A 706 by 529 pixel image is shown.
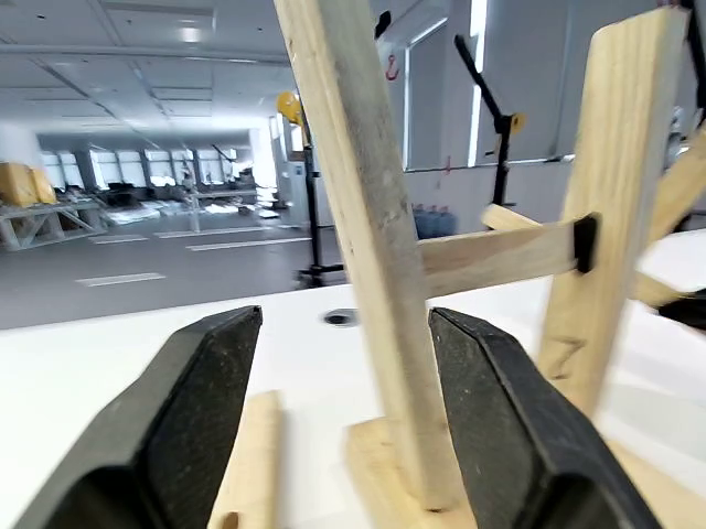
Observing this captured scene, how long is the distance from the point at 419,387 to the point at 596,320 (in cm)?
11.4

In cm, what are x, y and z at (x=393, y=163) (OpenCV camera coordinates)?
(1.3, -4.1, 10.8)

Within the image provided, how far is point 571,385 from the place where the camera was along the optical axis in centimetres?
19.0

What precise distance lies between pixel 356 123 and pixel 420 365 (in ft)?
0.287

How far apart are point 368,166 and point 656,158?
0.140 m

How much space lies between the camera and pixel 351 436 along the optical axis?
0.204 metres

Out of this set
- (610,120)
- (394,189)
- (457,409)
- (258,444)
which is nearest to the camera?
(457,409)

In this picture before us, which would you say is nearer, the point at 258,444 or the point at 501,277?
the point at 501,277

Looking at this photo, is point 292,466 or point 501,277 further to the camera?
point 292,466

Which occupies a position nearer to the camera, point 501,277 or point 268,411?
point 501,277

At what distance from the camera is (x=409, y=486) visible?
0.158 meters

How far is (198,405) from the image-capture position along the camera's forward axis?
0.063 m

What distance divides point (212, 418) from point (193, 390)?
0.034 ft

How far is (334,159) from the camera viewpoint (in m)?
0.114

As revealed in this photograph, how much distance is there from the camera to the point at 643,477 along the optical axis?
173mm

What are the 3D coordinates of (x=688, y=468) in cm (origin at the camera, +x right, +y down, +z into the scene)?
(20.2, 10.8, 19.7)

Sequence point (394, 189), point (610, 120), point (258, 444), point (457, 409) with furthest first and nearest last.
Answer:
point (258, 444) > point (610, 120) > point (394, 189) > point (457, 409)

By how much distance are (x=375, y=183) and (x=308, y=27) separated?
50mm

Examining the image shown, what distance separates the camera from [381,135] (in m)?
0.106

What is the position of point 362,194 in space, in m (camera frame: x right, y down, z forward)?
(0.003, -0.030, 0.107)

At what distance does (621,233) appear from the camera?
0.159 meters

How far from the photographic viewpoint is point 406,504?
0.520ft

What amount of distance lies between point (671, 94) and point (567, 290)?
3.82 inches
